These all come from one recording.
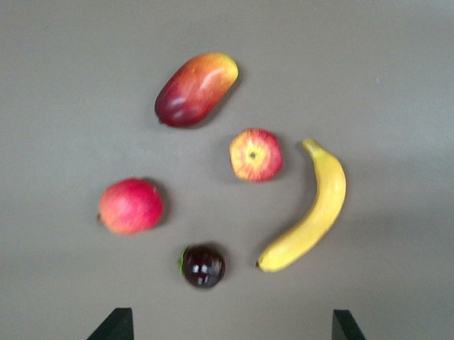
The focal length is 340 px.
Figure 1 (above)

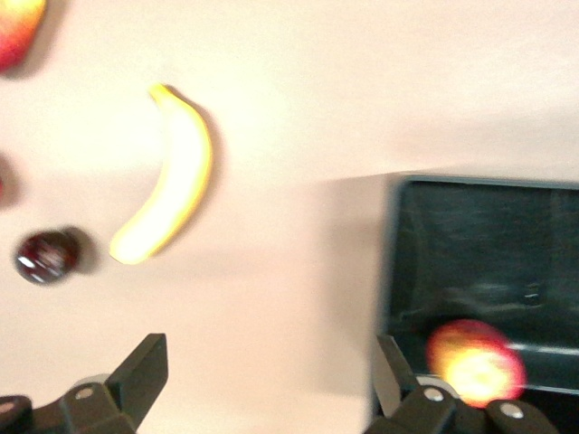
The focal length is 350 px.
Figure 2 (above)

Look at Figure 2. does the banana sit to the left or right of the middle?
left

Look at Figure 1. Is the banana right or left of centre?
right

